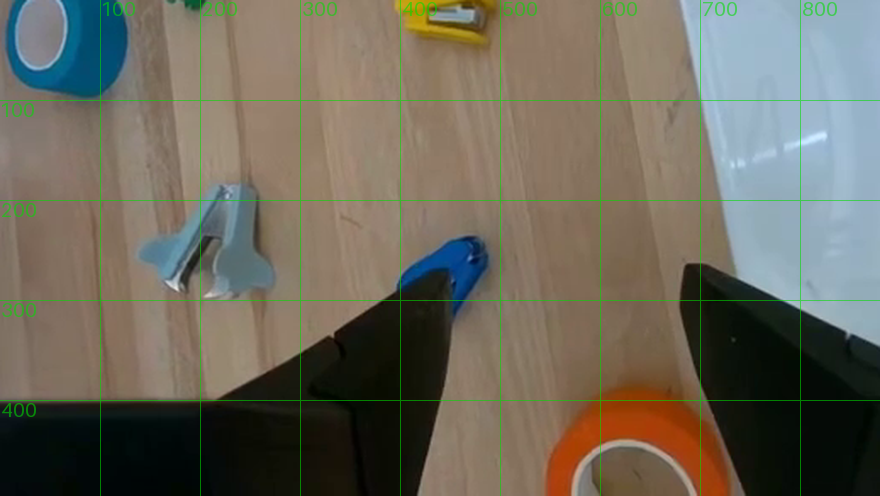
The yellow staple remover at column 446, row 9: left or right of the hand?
left
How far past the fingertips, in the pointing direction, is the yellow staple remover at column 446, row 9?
13.7 cm
